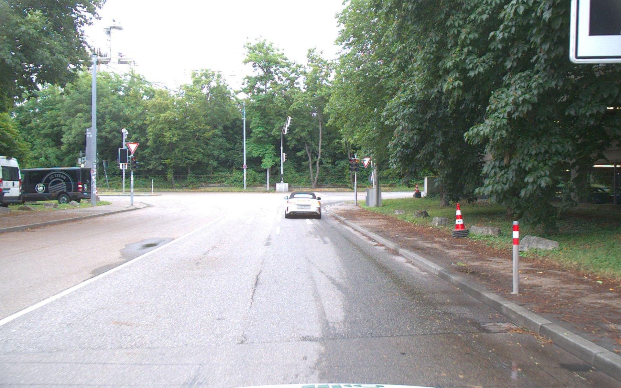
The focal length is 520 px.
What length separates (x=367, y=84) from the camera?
930 inches

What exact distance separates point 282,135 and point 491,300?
179ft

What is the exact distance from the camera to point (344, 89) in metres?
28.1

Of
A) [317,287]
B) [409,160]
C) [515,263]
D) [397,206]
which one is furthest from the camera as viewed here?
[397,206]

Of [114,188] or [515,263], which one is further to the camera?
[114,188]

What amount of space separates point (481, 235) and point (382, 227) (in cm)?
525

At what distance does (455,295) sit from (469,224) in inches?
405

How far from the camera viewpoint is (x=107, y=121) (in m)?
57.7

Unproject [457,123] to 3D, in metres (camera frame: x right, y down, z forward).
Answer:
(4.99, -2.27, 18.30)

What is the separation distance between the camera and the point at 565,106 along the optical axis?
12150mm

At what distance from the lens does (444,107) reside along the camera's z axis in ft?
56.3

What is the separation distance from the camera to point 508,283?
8.05 meters

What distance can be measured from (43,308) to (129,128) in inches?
2212

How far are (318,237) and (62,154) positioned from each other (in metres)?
57.0

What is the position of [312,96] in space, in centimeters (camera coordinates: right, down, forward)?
(-36, -1077, 6242)

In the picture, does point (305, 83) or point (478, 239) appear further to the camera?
point (305, 83)

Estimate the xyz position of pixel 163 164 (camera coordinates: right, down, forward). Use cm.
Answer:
(-1817, -296, 6233)

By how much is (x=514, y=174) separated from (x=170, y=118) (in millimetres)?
49409

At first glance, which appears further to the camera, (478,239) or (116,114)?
(116,114)

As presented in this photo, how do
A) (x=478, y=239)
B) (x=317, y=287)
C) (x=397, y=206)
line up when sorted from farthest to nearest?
1. (x=397, y=206)
2. (x=478, y=239)
3. (x=317, y=287)

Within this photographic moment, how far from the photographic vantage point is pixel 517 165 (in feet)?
40.4

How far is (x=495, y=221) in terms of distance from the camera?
17384 millimetres

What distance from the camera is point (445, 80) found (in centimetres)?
1324
